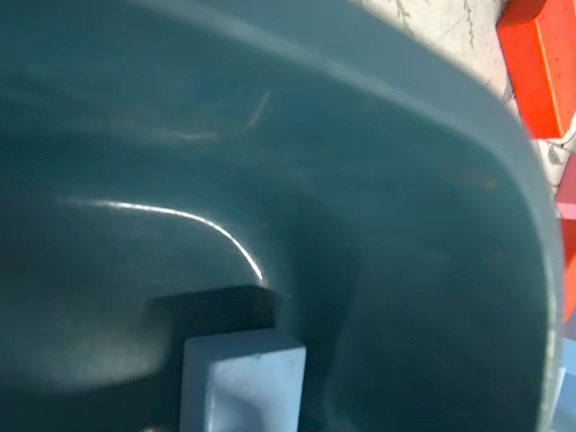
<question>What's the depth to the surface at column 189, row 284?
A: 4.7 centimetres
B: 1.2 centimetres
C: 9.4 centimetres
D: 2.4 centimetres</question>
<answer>C: 9.4 centimetres</answer>
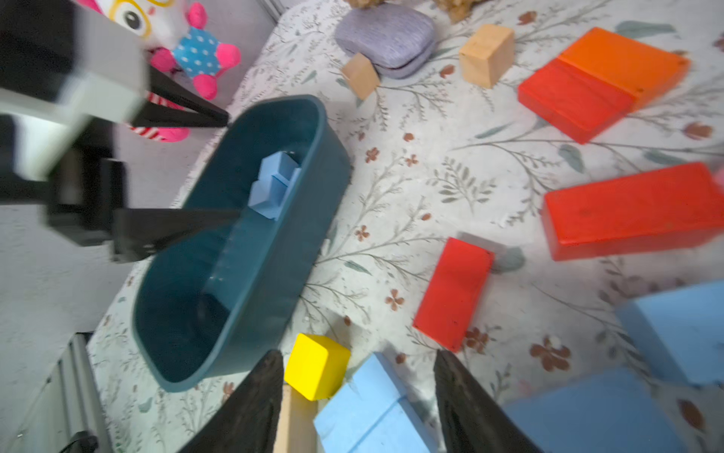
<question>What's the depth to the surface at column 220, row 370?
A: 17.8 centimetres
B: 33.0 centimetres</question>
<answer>A: 17.8 centimetres</answer>
